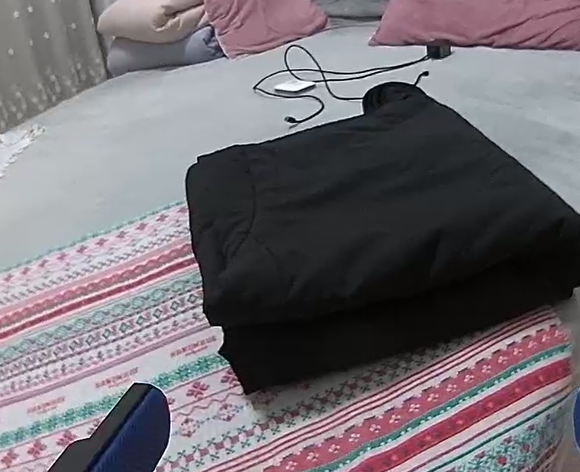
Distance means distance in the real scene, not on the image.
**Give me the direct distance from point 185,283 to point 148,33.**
The distance is about 135.3 cm.

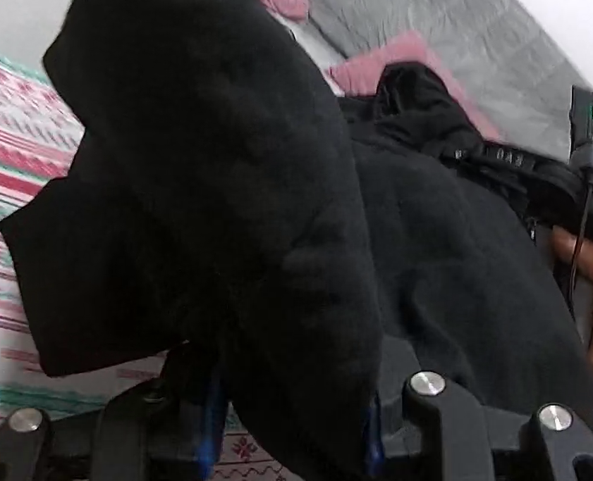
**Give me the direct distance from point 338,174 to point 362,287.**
The distance is about 2.4 cm.

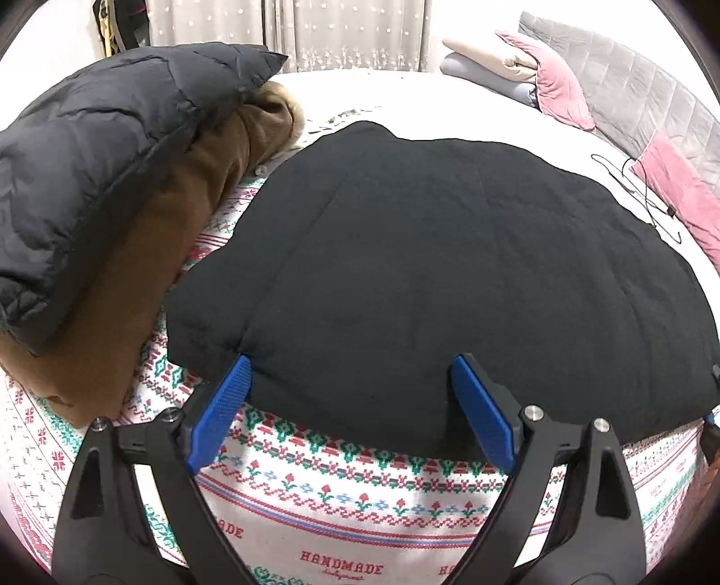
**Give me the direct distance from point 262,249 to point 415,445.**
The distance is about 12.5 cm.

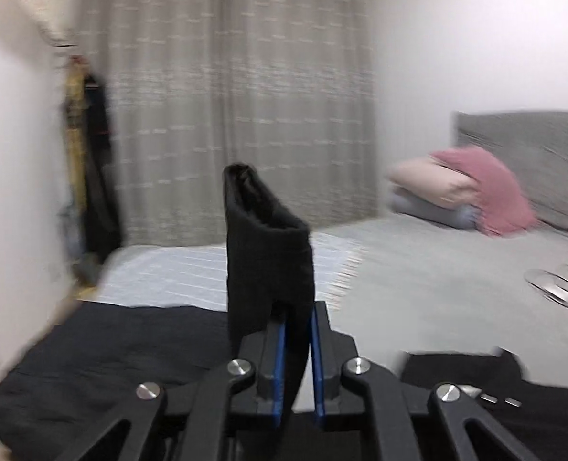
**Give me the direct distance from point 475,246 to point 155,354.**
The distance is about 122.7 cm.

